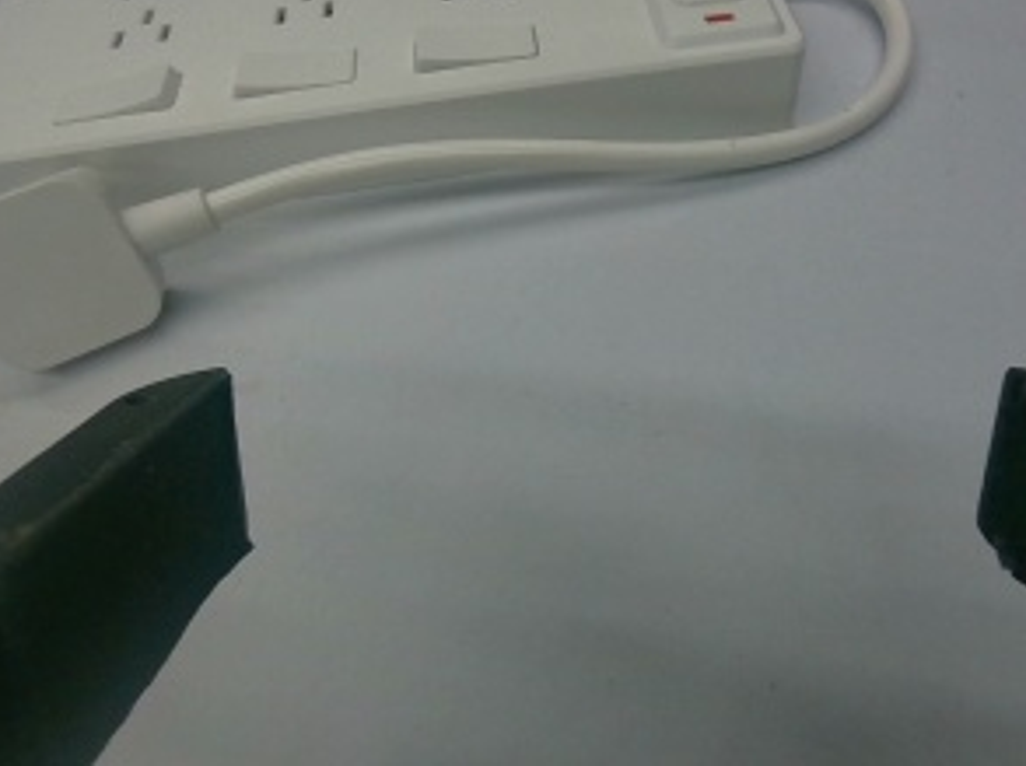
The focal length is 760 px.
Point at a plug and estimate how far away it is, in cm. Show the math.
Position in the image: (40, 260)
Endpoints: (42, 178), (107, 340)
Size in the image = √((107 − 42)² + (340 − 178)²) = 175 px
True size ≈ 3.5 cm
Depth = focal length × true size / size in the image = 760 × 3.5 / 175 = 15.2 cm
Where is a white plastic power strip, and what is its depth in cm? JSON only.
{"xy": [201, 85], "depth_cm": 18.4}
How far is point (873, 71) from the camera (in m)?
0.20
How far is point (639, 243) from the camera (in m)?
0.18
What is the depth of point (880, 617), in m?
0.12
